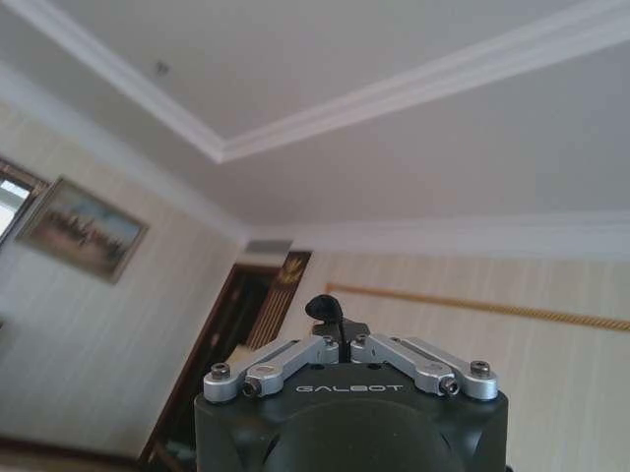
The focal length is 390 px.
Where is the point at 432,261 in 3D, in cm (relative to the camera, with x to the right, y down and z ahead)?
(71.9, 12.5, 241.7)

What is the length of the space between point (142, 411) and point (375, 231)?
2.641 meters

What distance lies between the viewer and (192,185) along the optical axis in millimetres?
3612

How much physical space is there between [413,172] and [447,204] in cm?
33.4

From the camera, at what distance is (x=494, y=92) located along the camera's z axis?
4.793 feet

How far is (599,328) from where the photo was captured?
1.650 meters

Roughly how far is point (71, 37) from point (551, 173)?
2.683 metres

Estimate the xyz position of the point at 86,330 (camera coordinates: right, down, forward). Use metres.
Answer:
(-1.905, 0.742, 3.174)

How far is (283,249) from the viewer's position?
3.580 metres

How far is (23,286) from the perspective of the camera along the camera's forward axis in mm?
2895

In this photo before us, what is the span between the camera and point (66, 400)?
121.28 inches

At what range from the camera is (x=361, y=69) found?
174.9cm

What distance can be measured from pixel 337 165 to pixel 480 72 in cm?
104.4

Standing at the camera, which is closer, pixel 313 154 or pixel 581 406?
pixel 581 406

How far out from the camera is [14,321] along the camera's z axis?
2.861 m

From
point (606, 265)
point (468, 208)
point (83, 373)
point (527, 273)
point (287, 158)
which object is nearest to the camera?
point (606, 265)

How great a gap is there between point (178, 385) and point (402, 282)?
239.9 centimetres

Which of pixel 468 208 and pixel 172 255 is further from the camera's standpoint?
pixel 172 255

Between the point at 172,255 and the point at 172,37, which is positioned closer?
the point at 172,37

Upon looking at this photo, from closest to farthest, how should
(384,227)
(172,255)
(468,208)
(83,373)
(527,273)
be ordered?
(527,273) < (468,208) < (384,227) < (83,373) < (172,255)

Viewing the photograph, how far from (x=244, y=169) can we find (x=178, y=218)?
3.836ft

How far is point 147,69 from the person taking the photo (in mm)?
2369

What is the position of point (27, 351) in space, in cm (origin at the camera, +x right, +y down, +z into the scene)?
(-220.1, 84.0, 291.6)
